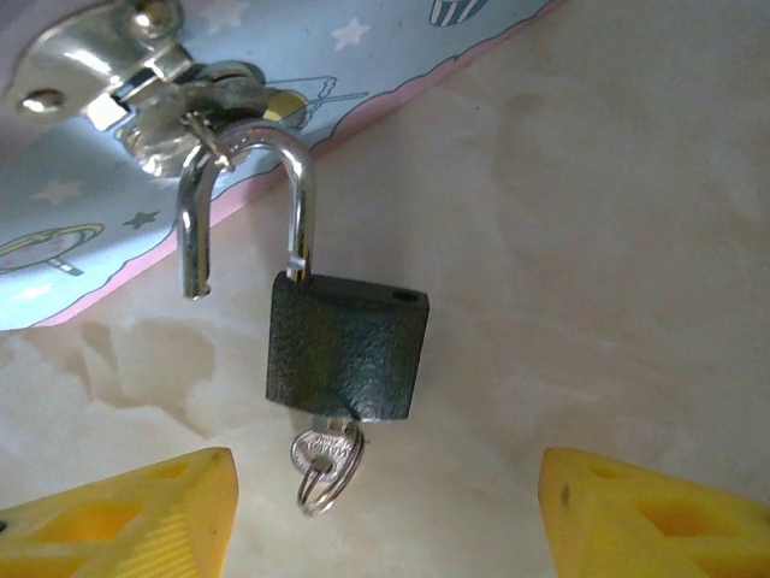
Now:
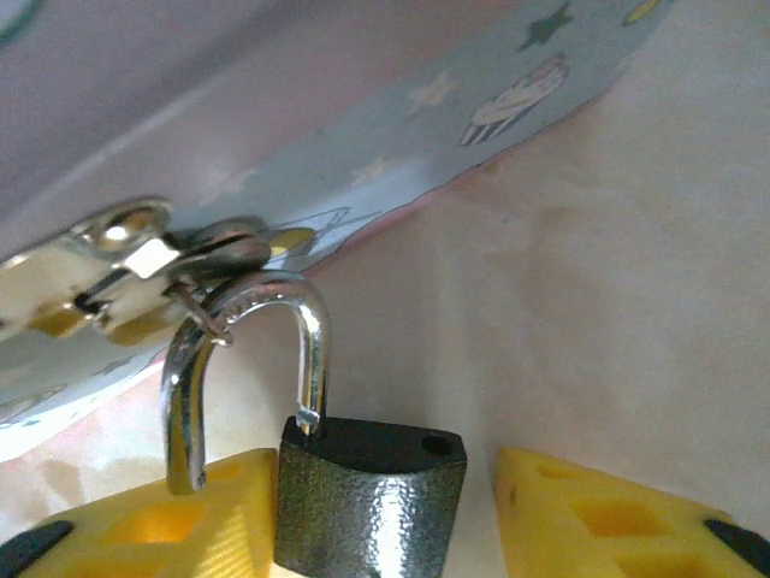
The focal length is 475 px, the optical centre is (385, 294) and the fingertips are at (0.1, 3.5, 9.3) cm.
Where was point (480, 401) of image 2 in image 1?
[452, 268]
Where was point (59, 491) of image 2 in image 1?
[94, 348]
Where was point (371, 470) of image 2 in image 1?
[347, 307]
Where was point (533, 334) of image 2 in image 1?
[501, 208]
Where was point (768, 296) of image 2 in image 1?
[713, 173]
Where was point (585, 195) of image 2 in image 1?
[549, 83]
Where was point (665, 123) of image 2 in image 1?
[623, 16]
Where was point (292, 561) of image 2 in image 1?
[281, 396]
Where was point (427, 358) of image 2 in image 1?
[406, 230]
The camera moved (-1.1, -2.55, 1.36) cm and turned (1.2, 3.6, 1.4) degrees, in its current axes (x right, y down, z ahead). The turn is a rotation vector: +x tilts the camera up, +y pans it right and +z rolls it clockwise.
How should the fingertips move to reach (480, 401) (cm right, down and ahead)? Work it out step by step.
Same point in image 1: (452, 268)
Lens distortion: small
With the camera's turn undone = (452, 268) rotated by (-1.2, -3.6, -1.4) degrees = (421, 277)
Parallax in y = 277 - 401 = -124 px
Pixels from centre = 277 - 294 = -17 px
Depth = (focal length · move down - pixels from centre · move ahead) / parallax = (475 · (-2.55) - (-17) · 1.36) / (-124) = (-1211.25 - (-23.12)) / (-124) = -1188.13 / (-124) = 9.6 cm
Right of the camera = (x - centre x) · depth / focal length = (480 - 385) · 9.6 / 475 = 1.9 cm
Down from the camera = (y - centre y) · depth / focal length = (401 - 294) · 9.6 / 475 = 2.2 cm
From the fingertips = (right, down, depth) - fingertips = (1.9, 2.2, 9.6) - (0.1, 3.5, 9.3) = (1.8, -1.3, 0.3) cm
Would closing now pinch that exact spot? maybe
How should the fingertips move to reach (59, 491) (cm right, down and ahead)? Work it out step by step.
Same point in image 1: (94, 348)
Lens distortion: small
With the camera's turn undone = (94, 348) rotated by (-1.2, -3.6, -1.4) degrees = (52, 368)
Parallax in y = 368 - 491 = -123 px
Pixels from centre = 368 - 294 = 74 px
Depth = (focal length · move down - pixels from centre · move ahead) / parallax = (475 · (-2.55) - 74 · 1.36) / (-123) = (-1211.25 - 100.64) / (-123) = -1311.89 / (-123) = 10.7 cm
Right of the camera = (x - centre x) · depth / focal length = (59 - 385) · 10.7 / 475 = -7.3 cm
Down from the camera = (y - centre y) · depth / focal length = (491 - 294) · 10.7 / 475 = 4.4 cm
From the fingertips = (right, down, depth) - fingertips = (-7.3, 4.4, 10.7) - (0.1, 3.5, 9.3) = (-7.4, 0.9, 1.4) cm
Would closing now pinch that exact spot? no
